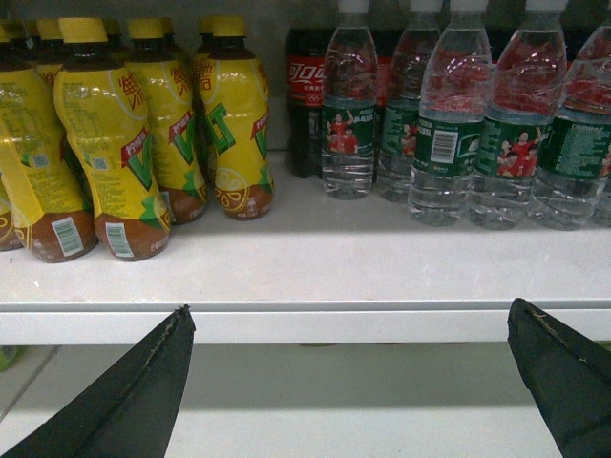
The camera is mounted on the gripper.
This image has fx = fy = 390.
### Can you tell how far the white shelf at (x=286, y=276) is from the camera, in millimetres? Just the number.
347

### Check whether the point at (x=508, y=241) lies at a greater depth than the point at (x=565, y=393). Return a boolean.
true

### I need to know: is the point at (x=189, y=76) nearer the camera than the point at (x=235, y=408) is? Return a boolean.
true

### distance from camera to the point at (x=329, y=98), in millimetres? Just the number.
428

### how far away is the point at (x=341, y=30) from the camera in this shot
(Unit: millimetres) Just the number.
402

